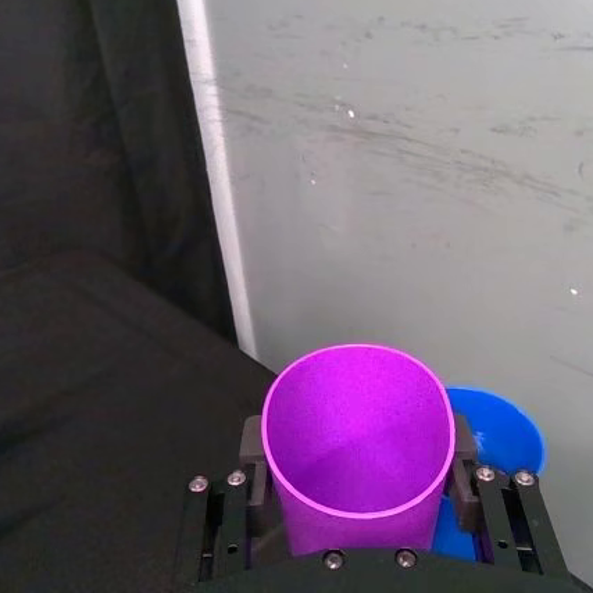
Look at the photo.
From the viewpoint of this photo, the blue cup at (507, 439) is 0.241 m away.
